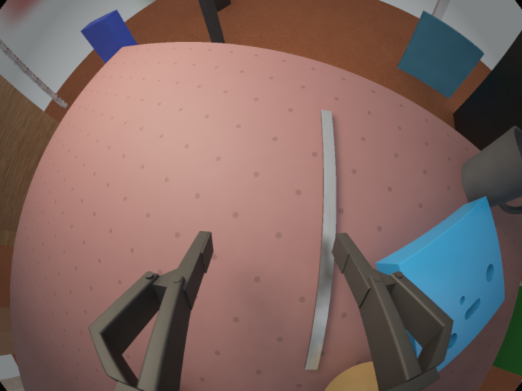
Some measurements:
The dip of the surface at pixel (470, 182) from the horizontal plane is 89°.
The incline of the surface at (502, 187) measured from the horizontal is 89°.
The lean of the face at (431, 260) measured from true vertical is 90°.
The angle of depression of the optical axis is 73°.
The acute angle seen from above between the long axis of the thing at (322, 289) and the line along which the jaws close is 85°.
